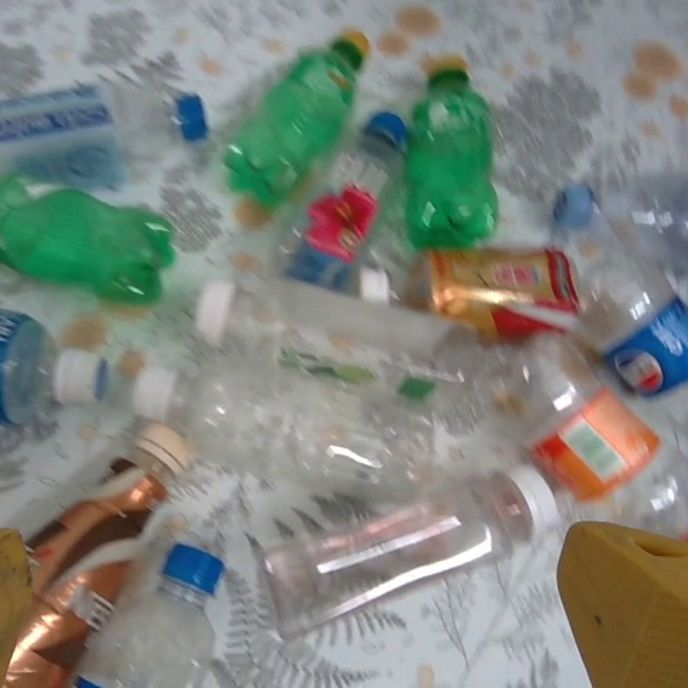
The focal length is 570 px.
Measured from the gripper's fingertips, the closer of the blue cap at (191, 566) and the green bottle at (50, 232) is the blue cap.
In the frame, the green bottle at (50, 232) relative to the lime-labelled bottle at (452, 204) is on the left.
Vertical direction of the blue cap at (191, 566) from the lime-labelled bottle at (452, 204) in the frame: down
